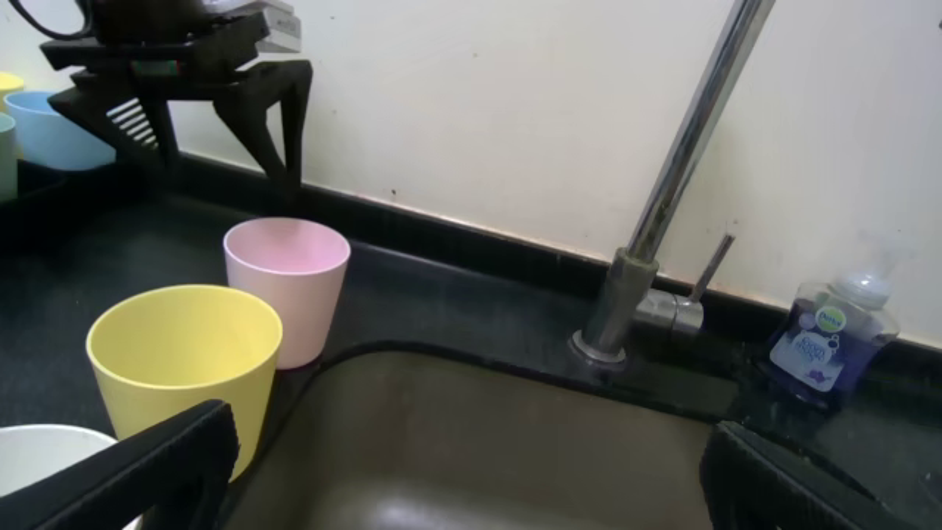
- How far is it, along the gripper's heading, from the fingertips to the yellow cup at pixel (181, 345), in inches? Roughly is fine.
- around 5 in
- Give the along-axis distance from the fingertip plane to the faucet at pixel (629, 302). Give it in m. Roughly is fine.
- around 0.26 m
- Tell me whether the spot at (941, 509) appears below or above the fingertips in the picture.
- below
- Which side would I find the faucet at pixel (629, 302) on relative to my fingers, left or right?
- right
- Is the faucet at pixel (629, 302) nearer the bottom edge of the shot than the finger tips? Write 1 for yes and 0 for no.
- 0
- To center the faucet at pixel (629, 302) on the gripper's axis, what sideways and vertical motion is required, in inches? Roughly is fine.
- right by 5 in; down by 5 in
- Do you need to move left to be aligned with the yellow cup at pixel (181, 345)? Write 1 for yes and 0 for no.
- 1
